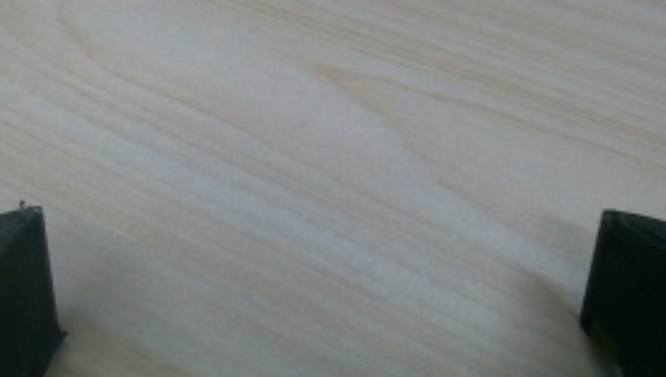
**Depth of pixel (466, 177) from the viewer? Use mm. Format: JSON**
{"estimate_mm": 113}

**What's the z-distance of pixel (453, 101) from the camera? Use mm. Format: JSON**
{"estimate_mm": 121}

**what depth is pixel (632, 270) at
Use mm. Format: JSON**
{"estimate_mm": 80}

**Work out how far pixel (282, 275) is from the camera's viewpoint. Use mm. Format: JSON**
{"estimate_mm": 99}

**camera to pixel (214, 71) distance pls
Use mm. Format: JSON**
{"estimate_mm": 119}

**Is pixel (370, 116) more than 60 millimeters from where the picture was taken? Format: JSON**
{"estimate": true}

